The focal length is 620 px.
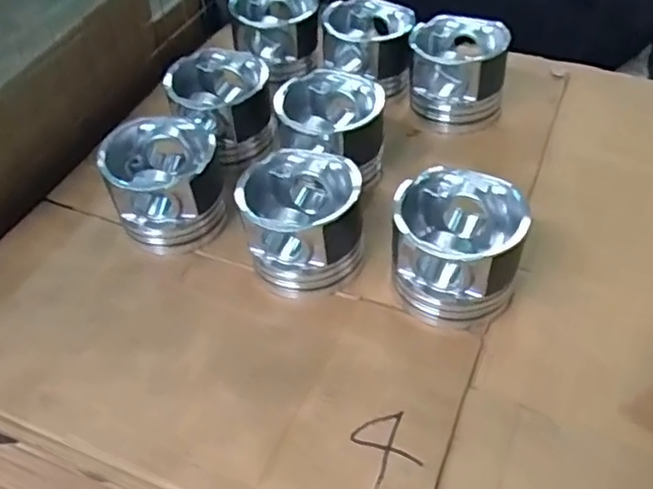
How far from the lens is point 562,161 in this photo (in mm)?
707

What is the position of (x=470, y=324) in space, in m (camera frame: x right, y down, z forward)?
(0.131, 0.073, 0.567)

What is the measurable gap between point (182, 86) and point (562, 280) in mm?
467

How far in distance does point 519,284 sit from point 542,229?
0.08 m

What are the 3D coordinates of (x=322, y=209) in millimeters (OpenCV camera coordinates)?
(-4, -34, 604)

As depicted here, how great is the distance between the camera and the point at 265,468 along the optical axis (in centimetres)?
48.1

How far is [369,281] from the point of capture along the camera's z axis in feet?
2.06

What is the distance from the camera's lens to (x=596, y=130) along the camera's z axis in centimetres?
73.1

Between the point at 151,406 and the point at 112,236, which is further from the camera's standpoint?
the point at 112,236

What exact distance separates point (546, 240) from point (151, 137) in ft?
1.40

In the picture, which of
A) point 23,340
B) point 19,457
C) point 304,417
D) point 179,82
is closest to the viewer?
point 304,417

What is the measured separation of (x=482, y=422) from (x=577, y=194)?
0.973 feet

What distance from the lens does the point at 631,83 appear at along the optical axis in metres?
0.79

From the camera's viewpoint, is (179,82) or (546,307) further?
(179,82)

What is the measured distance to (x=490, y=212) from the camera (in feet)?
1.84

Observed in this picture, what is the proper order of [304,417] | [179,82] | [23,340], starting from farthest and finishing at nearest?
[179,82] > [23,340] > [304,417]

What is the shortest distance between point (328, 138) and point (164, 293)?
228 mm

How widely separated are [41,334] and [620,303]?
20.66 inches

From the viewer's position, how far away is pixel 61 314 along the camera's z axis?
0.58 m

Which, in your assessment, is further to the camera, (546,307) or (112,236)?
(112,236)

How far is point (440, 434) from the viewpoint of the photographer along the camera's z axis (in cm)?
48.8

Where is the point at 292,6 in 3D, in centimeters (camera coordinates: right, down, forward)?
(-4.6, -31.7, 82.8)

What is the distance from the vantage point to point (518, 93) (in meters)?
0.81
